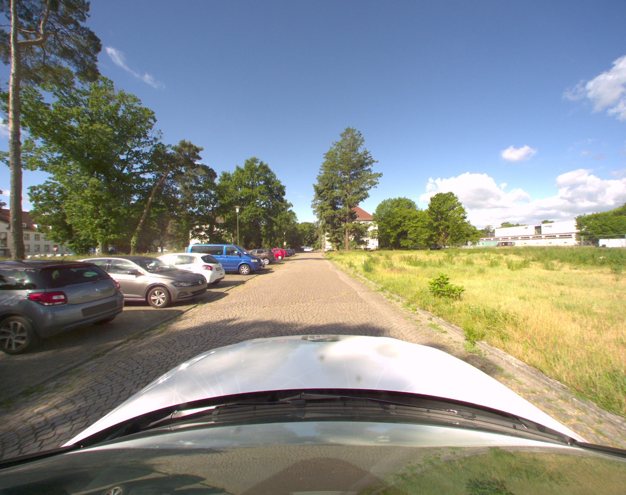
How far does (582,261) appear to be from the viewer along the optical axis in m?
13.0

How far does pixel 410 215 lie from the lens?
186 ft

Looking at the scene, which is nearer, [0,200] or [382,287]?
[382,287]

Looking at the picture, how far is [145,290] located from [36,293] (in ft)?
9.33

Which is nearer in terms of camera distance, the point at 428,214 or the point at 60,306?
the point at 60,306

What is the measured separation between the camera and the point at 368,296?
24.1 ft

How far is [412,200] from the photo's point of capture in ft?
250

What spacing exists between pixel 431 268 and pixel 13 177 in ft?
81.9

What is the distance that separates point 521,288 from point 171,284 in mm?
10726

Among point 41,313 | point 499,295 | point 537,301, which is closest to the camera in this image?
point 41,313

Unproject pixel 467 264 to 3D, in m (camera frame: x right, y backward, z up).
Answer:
(9.24, -14.40, -1.10)

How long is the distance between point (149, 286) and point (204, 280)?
158 centimetres

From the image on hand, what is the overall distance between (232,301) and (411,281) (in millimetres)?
5889

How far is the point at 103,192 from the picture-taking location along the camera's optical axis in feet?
120

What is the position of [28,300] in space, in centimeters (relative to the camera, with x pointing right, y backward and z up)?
(-471, -382, -87)

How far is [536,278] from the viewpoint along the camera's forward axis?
9.28 m

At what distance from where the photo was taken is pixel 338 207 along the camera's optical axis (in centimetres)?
6193

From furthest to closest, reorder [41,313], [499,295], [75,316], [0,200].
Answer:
1. [0,200]
2. [499,295]
3. [75,316]
4. [41,313]

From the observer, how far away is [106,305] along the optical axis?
15.5 feet

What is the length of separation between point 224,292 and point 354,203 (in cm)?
4999

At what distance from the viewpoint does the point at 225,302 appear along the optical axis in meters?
6.91

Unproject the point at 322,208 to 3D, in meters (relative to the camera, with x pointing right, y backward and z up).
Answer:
(1.18, -55.57, 8.71)

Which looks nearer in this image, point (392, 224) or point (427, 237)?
point (427, 237)
